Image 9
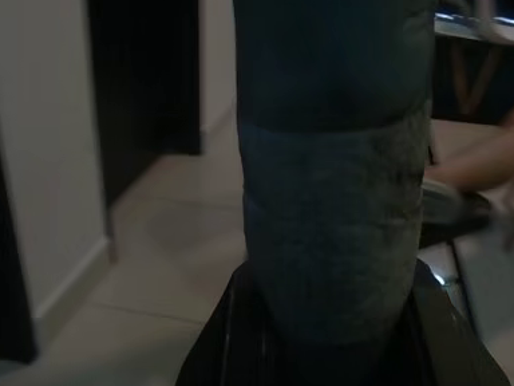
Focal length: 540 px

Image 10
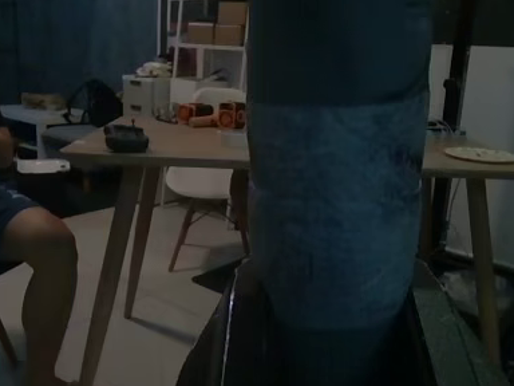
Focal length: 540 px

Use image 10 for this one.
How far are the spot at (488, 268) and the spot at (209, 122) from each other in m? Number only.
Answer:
0.839
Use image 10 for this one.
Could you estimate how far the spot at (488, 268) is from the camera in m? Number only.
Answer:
1.241
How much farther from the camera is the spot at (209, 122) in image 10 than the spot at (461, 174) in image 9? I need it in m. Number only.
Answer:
0.485
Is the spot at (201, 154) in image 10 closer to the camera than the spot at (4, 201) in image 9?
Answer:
no
